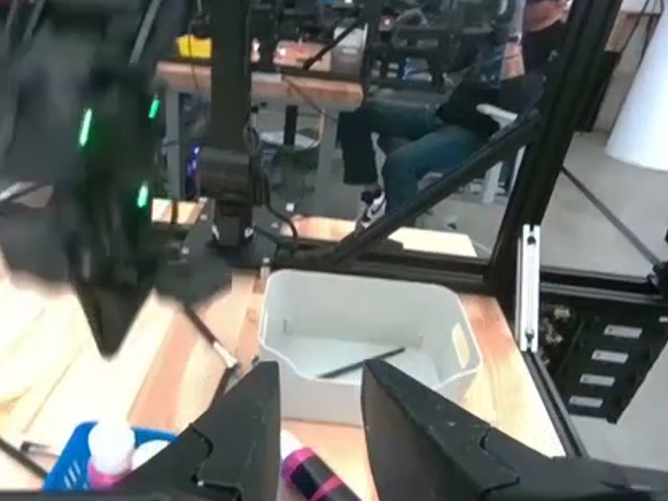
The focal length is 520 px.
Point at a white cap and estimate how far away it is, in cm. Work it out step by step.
Pixel: (110, 438)
Edge pixels: (111, 421), (111, 474)
Span in pixels = 474 - 421 = 53 px
True span ~ 3.2 cm
Depth = focal length * true span / span in pixels = 520 * 3.2 / 53 = 31.4 cm
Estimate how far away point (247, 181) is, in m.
0.633
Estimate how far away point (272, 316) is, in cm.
54.4
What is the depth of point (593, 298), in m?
0.685
